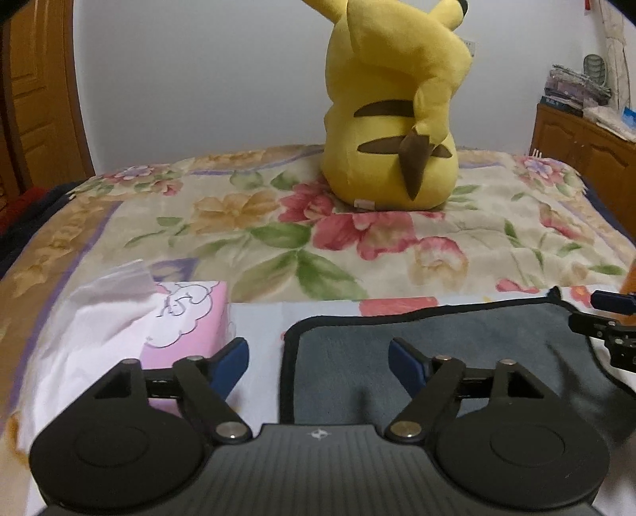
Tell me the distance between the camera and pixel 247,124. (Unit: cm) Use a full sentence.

The distance between the lens and pixel 247,124 is 123 cm.

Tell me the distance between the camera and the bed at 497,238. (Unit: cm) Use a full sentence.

The distance between the lens and the bed at 497,238 is 40 cm.

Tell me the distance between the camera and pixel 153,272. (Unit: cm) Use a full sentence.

The distance between the lens and pixel 153,272 is 33 cm.

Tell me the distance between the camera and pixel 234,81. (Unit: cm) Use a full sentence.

The distance between the lens and pixel 234,81 is 109 cm.

